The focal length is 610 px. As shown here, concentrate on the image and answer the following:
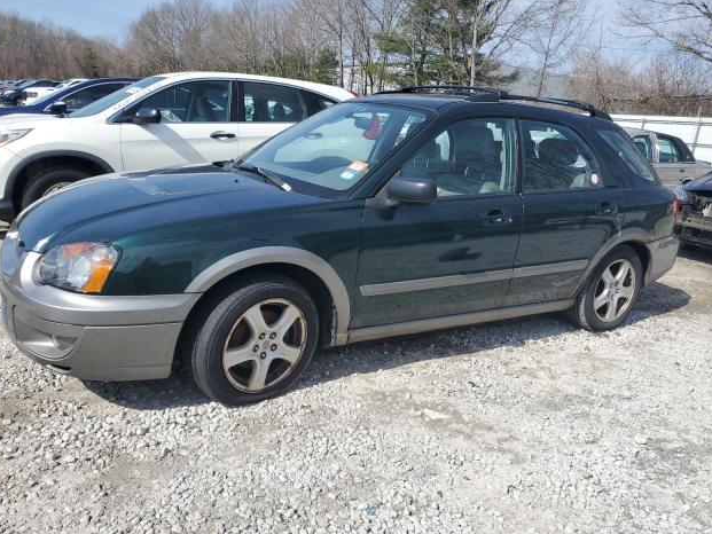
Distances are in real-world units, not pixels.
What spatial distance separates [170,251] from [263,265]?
0.52 m

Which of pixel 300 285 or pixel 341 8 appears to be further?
pixel 341 8

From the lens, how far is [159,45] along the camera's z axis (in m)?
49.1

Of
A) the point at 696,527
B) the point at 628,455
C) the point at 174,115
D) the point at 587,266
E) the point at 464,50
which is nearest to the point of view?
the point at 696,527

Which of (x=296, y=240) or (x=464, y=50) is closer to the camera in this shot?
(x=296, y=240)

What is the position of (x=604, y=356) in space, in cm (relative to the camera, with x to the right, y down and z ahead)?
(184, 67, 452)

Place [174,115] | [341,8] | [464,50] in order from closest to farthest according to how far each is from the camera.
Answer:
[174,115] < [464,50] < [341,8]

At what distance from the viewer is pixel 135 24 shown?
52.7 m

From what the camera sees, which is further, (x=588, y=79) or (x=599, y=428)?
(x=588, y=79)

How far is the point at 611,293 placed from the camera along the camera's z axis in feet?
16.1

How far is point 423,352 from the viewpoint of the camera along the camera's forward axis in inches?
167

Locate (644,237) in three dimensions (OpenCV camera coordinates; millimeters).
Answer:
(2319, -234, 4897)

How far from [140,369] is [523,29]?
19085 mm

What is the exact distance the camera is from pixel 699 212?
7454 mm

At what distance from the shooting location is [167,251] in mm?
2923

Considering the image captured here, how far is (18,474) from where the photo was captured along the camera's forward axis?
8.70 feet

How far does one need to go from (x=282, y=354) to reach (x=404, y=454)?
0.85 m

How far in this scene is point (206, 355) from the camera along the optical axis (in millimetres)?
3092

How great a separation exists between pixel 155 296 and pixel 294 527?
1240 millimetres

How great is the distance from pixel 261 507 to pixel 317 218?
4.91ft

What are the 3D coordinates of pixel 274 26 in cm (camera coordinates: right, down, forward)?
(-453, -1338, 3403)

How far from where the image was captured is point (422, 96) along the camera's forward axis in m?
4.31

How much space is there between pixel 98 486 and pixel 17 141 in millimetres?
4454
